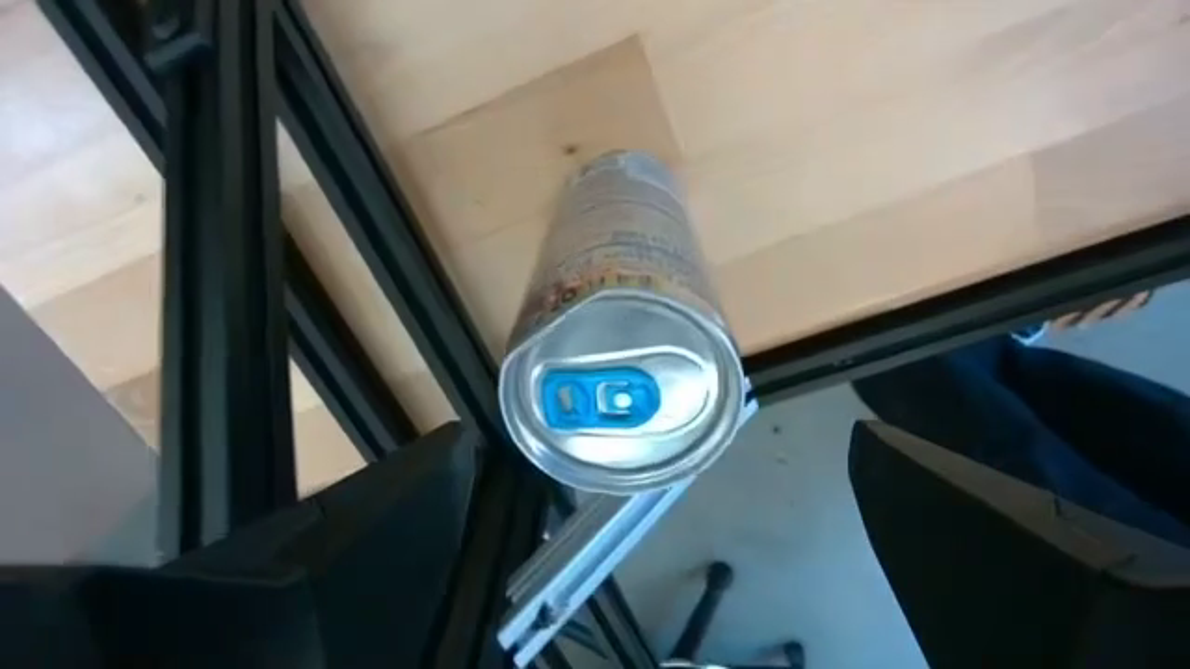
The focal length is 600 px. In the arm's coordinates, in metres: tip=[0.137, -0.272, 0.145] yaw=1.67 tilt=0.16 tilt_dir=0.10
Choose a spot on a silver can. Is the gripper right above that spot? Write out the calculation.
Silver can: at (614, 363)
Going straight down, the gripper lands at: (651, 403)
Error right in the picture ~ -0.007 m
Error up in the picture ~ 0.008 m
Picture right, in the arm's axes = (cos(yaw), sin(yaw)) = (cos(1.67), sin(1.67)) = (-0.099, 0.995)
Picture up, in the arm's axes = (-sin(yaw), cos(yaw)) = (-0.995, -0.099)
Move = error right * picture right + error up * picture up = -0.007 * (-0.099, 0.995) + 0.008 * (-0.995, -0.099) = (-0.007, -0.008) m
New position = tip + move = (0.137, -0.272) + (-0.007, -0.008) = (0.130, -0.280) m
Distance to move = sqrt((-0.007)**2 + (-0.008)**2) = 0.011 m
Lined up (within 0.02 m)? 0.011 < 0.02, so yes
